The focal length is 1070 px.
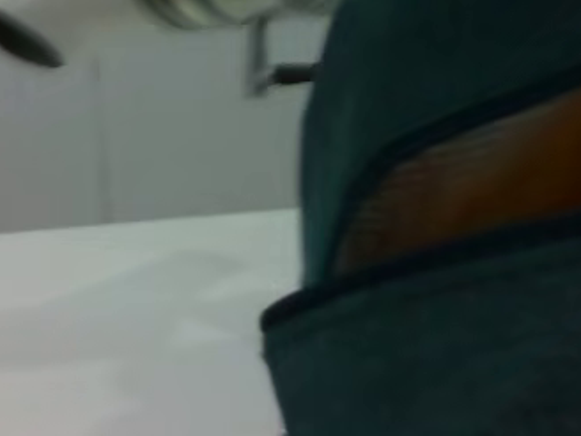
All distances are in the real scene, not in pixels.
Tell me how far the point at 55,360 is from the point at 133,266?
0.138 meters

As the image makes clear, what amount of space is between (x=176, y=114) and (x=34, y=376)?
0.799 meters

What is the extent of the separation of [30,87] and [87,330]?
2.461 feet

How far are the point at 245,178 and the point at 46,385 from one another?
0.835 meters

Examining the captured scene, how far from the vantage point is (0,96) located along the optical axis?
1298mm

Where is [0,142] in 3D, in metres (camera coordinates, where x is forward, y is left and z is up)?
(1.319, 0.357, 0.093)

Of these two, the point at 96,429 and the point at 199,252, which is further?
the point at 199,252

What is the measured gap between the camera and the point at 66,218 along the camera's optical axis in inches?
53.69

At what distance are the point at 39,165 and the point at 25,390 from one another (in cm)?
82.7

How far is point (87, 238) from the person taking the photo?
75.3 cm

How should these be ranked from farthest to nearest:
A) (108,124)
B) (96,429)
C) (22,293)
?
(108,124) → (22,293) → (96,429)

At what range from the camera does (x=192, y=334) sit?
1.982 feet

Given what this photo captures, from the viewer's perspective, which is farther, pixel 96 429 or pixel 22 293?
pixel 22 293

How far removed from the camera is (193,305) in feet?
2.106

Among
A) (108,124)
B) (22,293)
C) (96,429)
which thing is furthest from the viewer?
(108,124)

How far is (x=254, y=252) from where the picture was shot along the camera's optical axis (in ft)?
2.380

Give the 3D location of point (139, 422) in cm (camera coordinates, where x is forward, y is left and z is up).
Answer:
(51.1, 7.1, -9.6)

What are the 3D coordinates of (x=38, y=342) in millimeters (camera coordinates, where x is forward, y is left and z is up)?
(594, 139, -69)

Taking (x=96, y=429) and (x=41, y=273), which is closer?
(x=96, y=429)

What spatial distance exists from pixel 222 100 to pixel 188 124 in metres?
0.053

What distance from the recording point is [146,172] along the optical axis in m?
1.352

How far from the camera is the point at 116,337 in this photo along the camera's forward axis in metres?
0.599

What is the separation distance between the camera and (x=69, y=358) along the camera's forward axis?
575 millimetres
